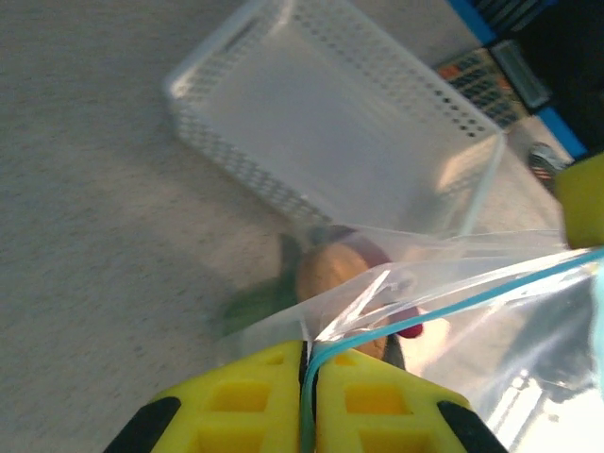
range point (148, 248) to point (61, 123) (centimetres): 15.6
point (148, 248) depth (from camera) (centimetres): 36.4
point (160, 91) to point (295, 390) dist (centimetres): 42.3
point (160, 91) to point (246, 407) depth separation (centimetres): 34.2
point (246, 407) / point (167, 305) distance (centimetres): 31.1
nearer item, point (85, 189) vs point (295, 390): point (295, 390)
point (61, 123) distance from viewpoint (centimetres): 36.8
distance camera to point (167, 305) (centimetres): 35.5
